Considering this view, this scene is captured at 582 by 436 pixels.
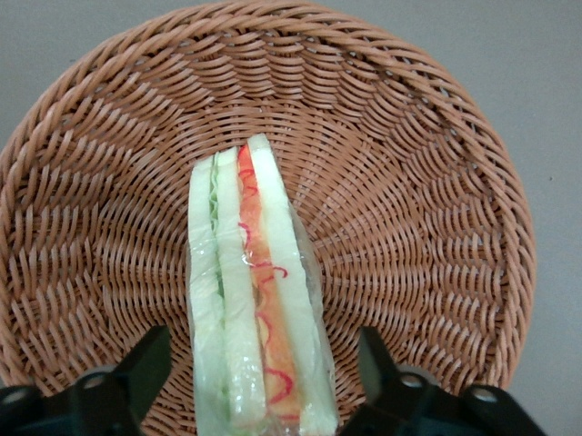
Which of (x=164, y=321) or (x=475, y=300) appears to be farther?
(x=164, y=321)

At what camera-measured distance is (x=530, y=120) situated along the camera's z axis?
0.763ft

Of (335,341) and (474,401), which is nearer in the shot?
(474,401)

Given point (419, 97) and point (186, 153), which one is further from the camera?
point (186, 153)

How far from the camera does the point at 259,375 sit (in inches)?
4.76

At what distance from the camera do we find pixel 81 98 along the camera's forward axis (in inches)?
6.75

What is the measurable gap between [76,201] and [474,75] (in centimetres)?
25.8

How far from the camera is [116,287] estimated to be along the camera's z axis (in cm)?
22.6

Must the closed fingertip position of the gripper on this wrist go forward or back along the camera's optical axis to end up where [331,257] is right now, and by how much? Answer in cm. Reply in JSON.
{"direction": "forward", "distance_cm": 6.2}

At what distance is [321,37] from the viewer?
0.17m

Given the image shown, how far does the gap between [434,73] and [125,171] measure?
0.18m

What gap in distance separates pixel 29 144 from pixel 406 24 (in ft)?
0.74

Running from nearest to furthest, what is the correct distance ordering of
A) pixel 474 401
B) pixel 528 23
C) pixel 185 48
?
pixel 474 401 < pixel 185 48 < pixel 528 23

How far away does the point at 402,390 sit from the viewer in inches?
4.05

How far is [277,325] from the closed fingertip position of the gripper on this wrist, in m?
0.04

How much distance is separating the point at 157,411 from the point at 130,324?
59 millimetres

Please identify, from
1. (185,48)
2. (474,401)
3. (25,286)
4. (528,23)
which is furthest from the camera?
(528,23)

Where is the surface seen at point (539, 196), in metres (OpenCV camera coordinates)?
(0.168, -0.018, 0.240)

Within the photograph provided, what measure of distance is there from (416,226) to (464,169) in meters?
0.05

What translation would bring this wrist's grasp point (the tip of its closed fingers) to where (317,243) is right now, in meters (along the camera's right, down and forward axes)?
(0.027, -0.039, 0.059)

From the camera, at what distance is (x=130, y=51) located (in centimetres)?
16.5

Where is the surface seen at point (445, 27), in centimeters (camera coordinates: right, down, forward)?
(9.7, -12.4, 22.3)

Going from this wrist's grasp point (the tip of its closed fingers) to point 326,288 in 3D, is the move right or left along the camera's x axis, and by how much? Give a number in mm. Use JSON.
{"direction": "right", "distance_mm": 34}

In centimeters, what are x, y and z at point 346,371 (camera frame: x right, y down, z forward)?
(3.5, 10.1, 23.7)

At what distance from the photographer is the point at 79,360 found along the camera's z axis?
0.21 meters

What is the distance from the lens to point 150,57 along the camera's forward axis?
17.2 cm

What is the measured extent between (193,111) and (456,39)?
0.17 meters
